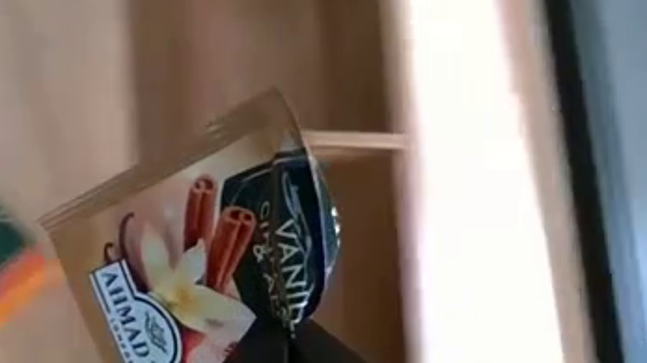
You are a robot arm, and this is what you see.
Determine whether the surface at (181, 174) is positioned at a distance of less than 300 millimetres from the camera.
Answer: yes
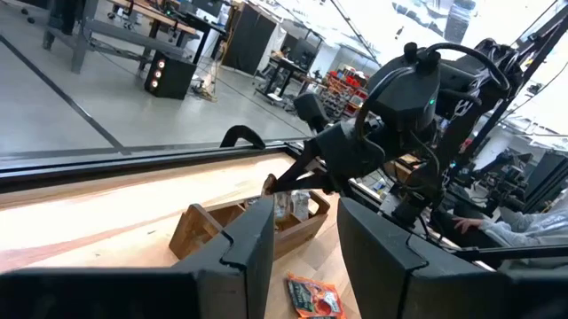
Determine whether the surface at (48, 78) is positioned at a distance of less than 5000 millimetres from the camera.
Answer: yes
